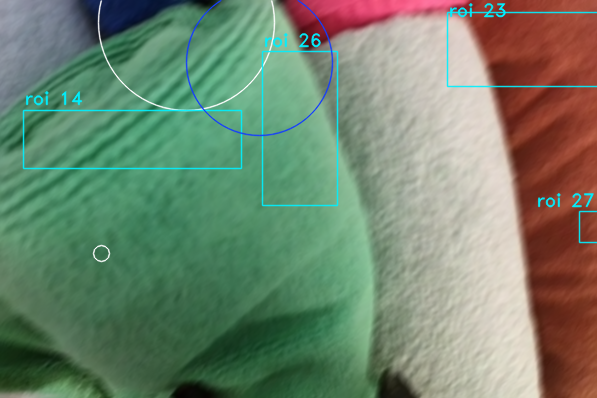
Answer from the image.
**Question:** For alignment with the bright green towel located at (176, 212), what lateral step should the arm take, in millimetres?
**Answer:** left 18

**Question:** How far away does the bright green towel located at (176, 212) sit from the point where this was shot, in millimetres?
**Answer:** 60

